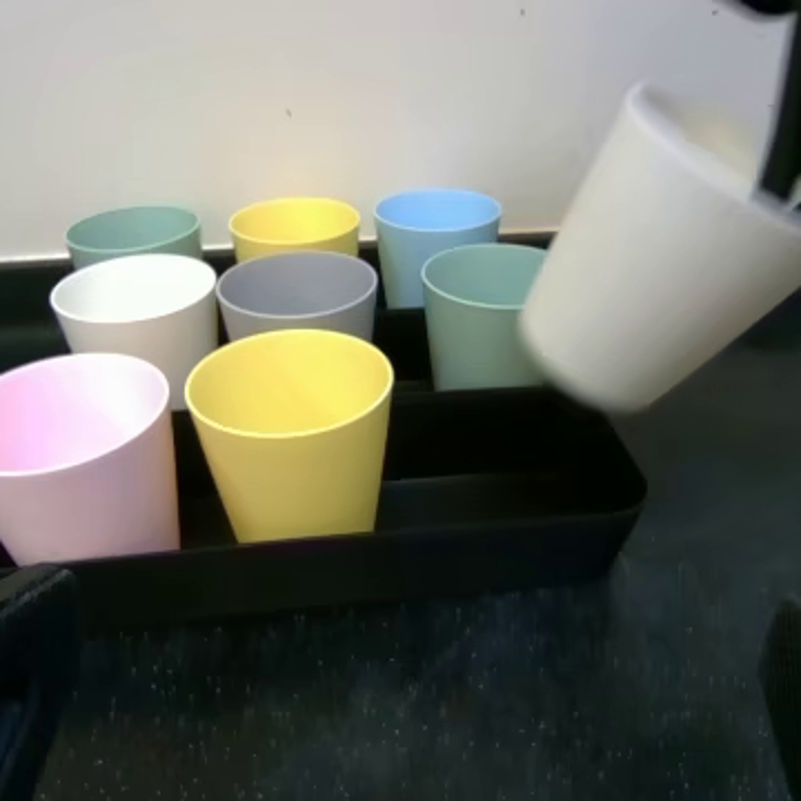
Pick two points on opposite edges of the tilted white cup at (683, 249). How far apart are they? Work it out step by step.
Actual size ≈ 9.5 cm
Opposite edges: (579, 396), (753, 151)
Size in the image = √((753 − 579)² + (396 − 151)²) = 301 px
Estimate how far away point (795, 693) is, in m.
0.082
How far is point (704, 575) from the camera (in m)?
0.295
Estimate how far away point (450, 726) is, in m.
0.241
